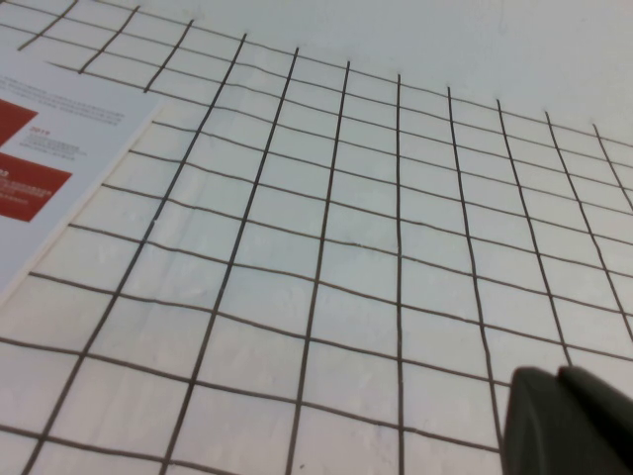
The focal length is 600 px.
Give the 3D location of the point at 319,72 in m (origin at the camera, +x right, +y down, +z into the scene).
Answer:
(0.005, -0.154, 0.521)

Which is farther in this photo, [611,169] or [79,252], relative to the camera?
[611,169]

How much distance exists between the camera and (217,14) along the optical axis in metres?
0.536

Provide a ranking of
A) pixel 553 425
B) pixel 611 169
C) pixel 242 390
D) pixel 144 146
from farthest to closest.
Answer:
pixel 611 169 > pixel 144 146 > pixel 242 390 > pixel 553 425

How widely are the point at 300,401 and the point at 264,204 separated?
0.463 feet

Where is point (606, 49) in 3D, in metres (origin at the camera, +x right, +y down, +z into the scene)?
(0.256, -0.176, 0.531)

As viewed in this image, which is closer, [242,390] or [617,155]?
[242,390]

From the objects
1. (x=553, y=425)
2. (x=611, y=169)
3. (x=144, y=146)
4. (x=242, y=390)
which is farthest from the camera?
(x=611, y=169)

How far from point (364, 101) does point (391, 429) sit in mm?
306

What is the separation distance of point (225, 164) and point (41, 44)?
180 millimetres

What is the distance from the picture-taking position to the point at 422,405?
0.966 feet

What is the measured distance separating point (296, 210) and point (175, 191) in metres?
0.075

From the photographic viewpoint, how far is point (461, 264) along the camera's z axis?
38.0 cm

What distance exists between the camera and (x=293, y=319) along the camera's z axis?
0.314 metres

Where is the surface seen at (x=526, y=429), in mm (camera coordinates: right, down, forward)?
(37, 31, 105)

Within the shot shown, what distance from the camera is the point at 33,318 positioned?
0.277 meters

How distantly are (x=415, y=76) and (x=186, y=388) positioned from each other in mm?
393

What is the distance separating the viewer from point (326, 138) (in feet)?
1.476

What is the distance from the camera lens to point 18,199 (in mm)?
329

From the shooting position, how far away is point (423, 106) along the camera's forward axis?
0.521 m

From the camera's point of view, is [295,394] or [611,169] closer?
[295,394]

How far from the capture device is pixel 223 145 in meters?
0.410

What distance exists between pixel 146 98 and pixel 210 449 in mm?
272
